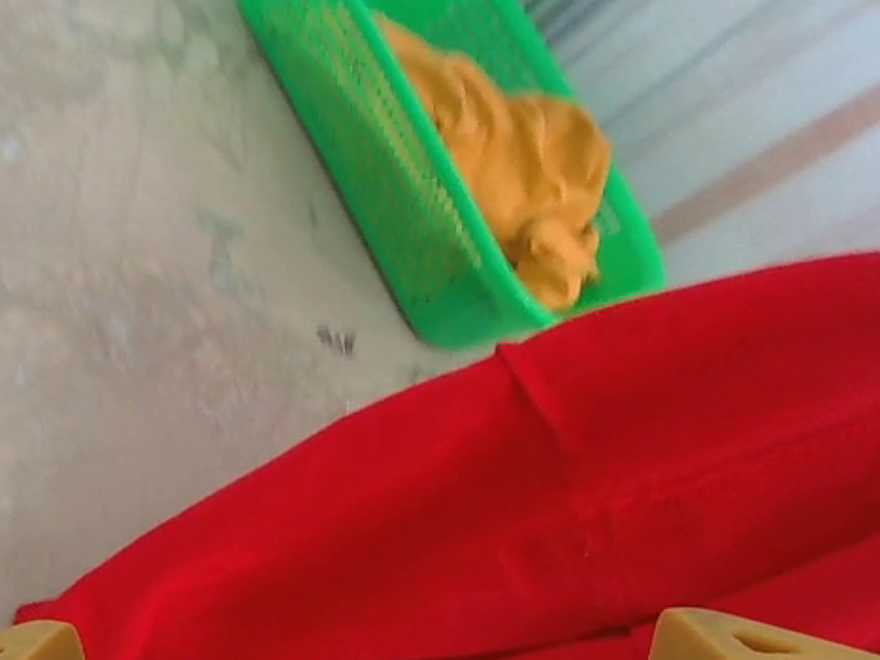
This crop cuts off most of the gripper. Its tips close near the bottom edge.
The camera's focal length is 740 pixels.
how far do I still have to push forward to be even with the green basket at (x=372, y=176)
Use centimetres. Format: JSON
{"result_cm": 40.1}
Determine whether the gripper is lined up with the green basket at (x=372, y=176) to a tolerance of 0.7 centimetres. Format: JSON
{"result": false}
